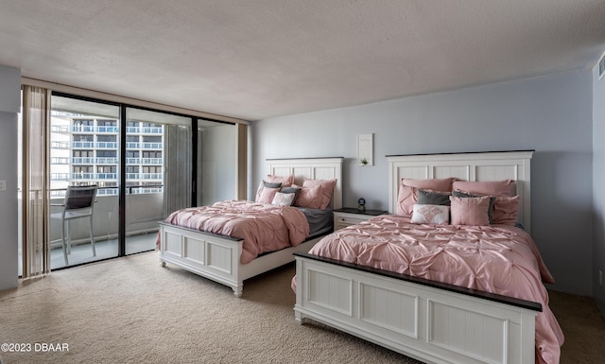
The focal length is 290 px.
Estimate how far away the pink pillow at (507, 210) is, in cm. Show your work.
Opposite edges: (505, 196), (505, 225)
Real size ≈ 28.6 cm
Apparent size = 225 - 196 = 29 px
Distance from the camera = focal length × real size / apparent size = 290 × 28.6 / 29 = 286.0 cm
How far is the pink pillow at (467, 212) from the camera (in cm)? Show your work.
Opposite edges: (450, 210), (489, 210)
Real size ≈ 38.0 cm
Apparent size = 489 - 450 = 39 px
Distance from the camera = focal length × real size / apparent size = 290 × 38.0 / 39 = 282.6 cm
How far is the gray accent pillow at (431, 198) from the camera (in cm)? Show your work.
Opposite edges: (416, 196), (449, 198)
Real size ≈ 36.7 cm
Apparent size = √((449 - 416)² + (198 - 196)²) = 33 px
Distance from the camera = focal length × real size / apparent size = 290 × 36.7 / 33 = 322.5 cm
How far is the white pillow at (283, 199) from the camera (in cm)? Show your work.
Opposite edges: (272, 199), (293, 200)
Real size ≈ 30.8 cm
Apparent size = √((293 - 272)² + (200 - 199)²) = 21 px
Distance from the camera = focal length × real size / apparent size = 290 × 30.8 / 21 = 425.3 cm
